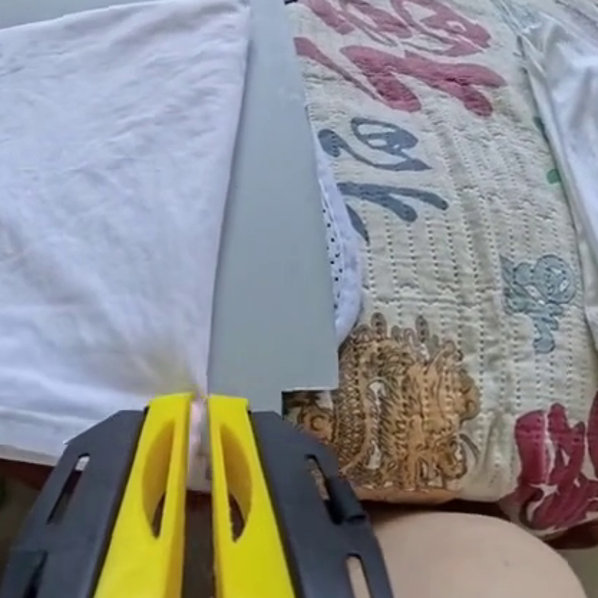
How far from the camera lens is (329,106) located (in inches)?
12.36

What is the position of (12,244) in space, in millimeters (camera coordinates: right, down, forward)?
(-165, -42, 204)

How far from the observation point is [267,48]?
30.4cm

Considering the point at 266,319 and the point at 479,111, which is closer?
the point at 266,319

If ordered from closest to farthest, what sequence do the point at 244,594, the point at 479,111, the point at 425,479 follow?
the point at 244,594 → the point at 425,479 → the point at 479,111

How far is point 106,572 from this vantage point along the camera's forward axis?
0.054 m

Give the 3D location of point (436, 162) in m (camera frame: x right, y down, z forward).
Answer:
(0.103, -0.102, 0.297)

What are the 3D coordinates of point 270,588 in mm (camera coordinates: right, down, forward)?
(-3, 49, 58)

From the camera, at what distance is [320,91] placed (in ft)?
1.061

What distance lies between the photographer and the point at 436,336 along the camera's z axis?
9.45 inches

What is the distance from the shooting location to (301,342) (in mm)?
207

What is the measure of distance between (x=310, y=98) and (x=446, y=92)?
12.4 centimetres

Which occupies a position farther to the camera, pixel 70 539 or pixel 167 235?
pixel 167 235

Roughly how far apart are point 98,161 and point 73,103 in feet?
0.228

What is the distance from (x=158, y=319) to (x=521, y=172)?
0.961ft

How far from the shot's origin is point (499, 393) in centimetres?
23.6

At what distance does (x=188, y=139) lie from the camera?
0.238m

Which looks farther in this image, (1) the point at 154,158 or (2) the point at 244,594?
(1) the point at 154,158

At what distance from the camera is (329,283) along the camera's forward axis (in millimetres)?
223

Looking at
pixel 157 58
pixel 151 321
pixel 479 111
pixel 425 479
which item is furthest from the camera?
pixel 479 111

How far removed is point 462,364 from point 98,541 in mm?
224

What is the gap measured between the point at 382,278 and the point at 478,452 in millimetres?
118

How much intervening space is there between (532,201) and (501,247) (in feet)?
0.196
